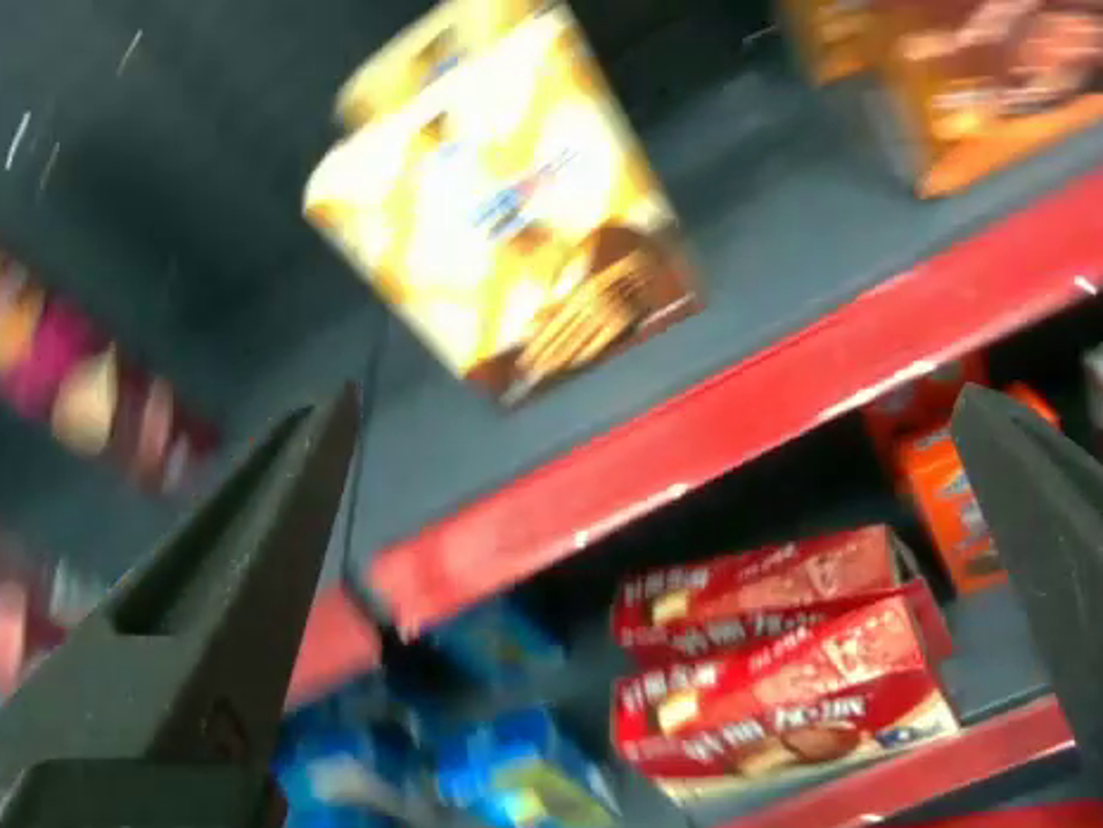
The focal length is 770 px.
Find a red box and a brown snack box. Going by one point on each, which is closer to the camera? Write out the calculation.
Red box: pixel (700, 608), depth ≈ 63.5 cm
Brown snack box: pixel (1006, 69), depth ≈ 29.8 cm
Depths: 29.8 < 63.5
Closer: brown snack box
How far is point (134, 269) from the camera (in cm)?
57.0
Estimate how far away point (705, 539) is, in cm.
79.4
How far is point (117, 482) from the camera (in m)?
0.62
